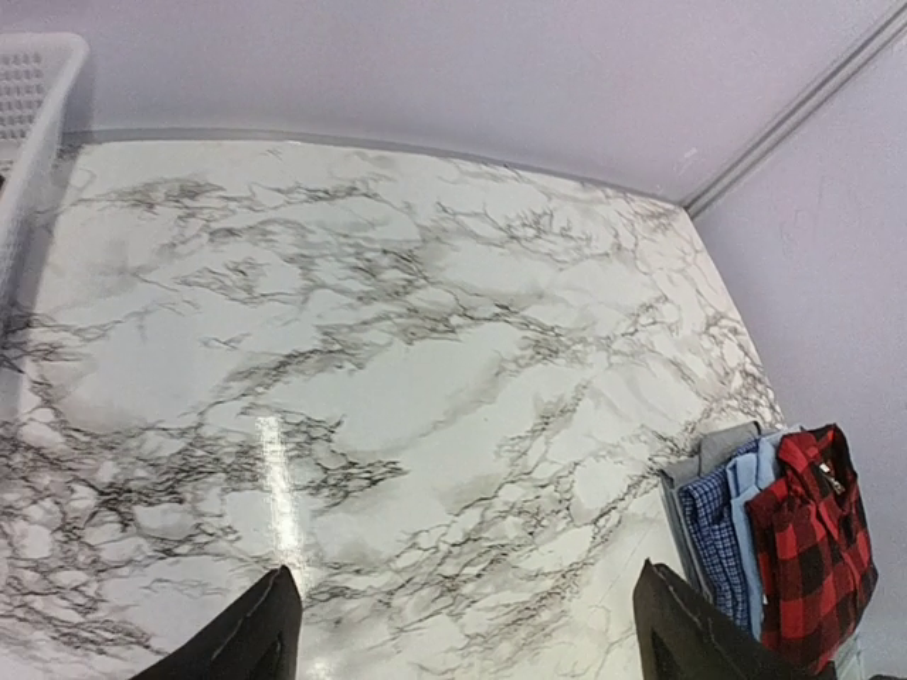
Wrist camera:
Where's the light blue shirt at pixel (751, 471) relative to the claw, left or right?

right

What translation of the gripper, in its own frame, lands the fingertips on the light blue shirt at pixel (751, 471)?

right by 0.259 m, then down by 0.166 m, then forward by 0.228 m

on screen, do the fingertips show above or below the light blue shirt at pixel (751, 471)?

below

